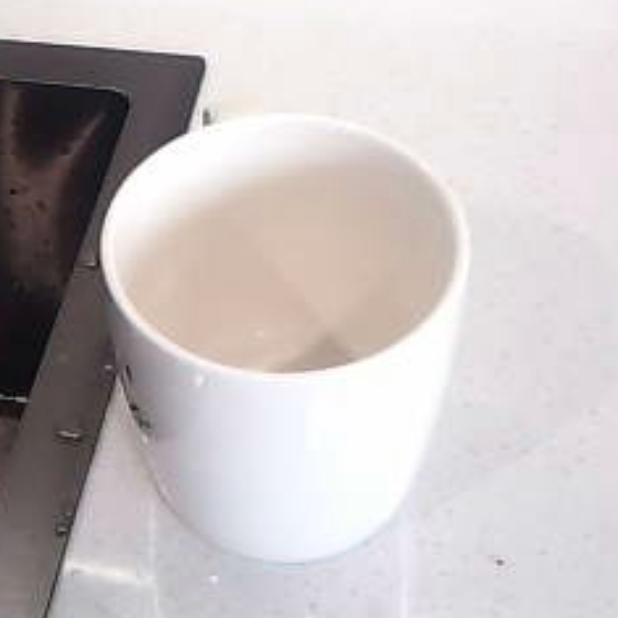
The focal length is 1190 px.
Question: I need the length of the mug at (293, 332).
Answer: 0.117 m.

Question: Width of the mug at (293, 332) please.
Answer: 0.080 m.

